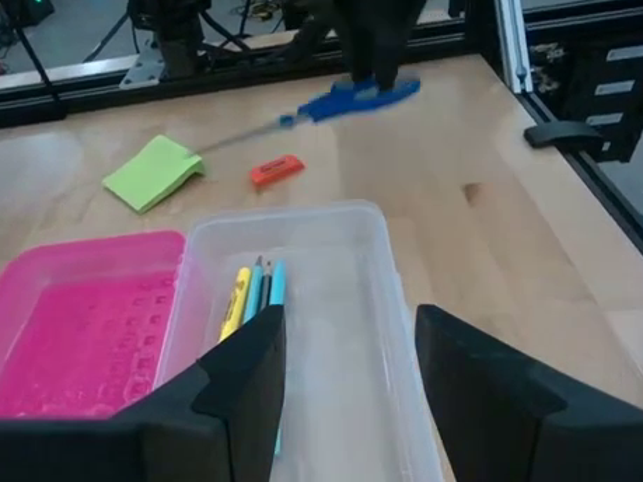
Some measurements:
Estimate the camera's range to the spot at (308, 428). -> 23.5 cm
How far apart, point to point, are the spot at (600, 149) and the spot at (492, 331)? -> 24.0 cm
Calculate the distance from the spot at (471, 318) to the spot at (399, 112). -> 26.4 cm
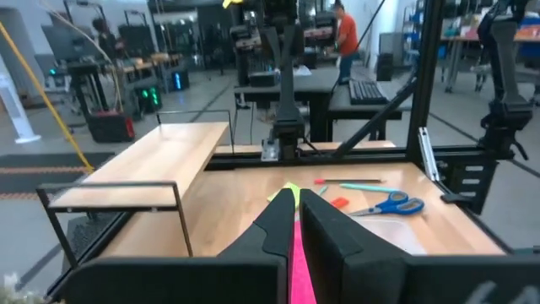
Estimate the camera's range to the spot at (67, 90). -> 390.2 cm
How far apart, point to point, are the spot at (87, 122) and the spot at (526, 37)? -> 559.4 cm
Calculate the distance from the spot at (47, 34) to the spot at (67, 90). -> 80.0 cm
